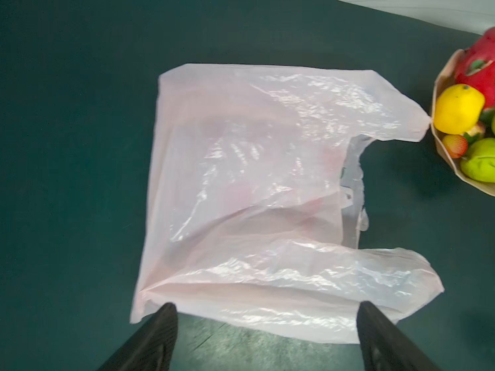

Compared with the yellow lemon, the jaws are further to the left in the image.
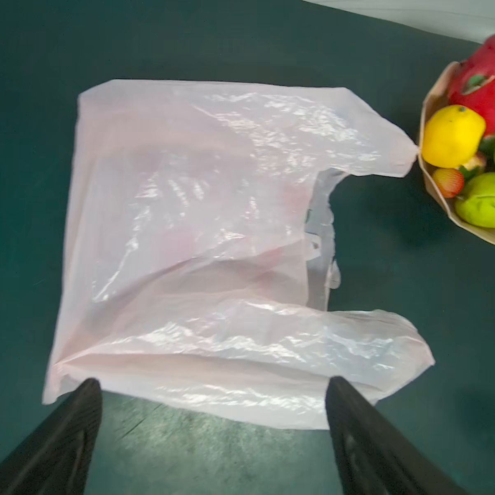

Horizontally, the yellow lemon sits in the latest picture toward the right.
